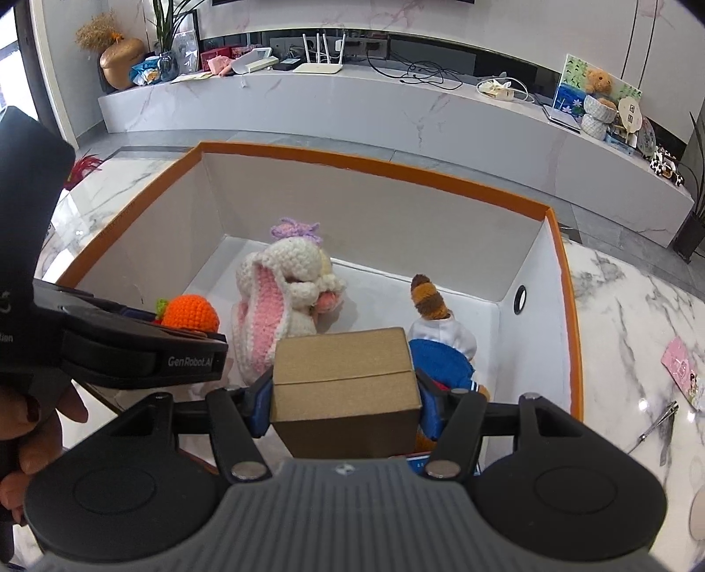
the small brown carton at column 346, row 387 vs the surface at column 398, row 254 nearer ... The small brown carton at column 346, row 387
the surface at column 370, row 80 vs the surface at column 195, row 188 nearer ... The surface at column 195, row 188
the surface at column 150, row 129 vs the surface at column 506, row 322 nearer ... The surface at column 506, row 322
the surface at column 209, row 373 vs the surface at column 543, row 153 nearer ... The surface at column 209, row 373
the small brown carton at column 346, row 387 / the surface at column 370, row 80 distance ... 129.4 cm
